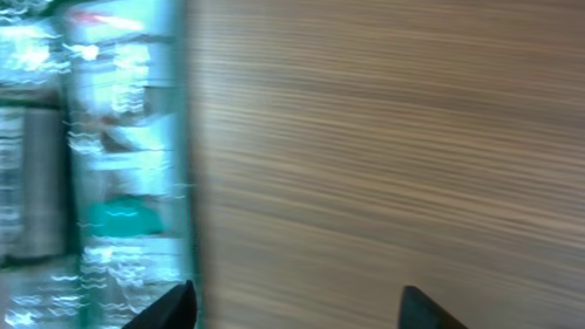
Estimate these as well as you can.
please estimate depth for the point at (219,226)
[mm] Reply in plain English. Roughly 208 mm.
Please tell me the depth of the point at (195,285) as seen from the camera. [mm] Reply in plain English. Estimated at 213 mm.
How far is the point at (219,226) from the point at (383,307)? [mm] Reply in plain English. The distance is about 95 mm.
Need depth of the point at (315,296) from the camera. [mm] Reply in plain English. Around 195 mm.
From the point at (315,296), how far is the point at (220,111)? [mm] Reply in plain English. About 109 mm, straight-line.
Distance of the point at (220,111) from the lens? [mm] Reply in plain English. Close to 206 mm.
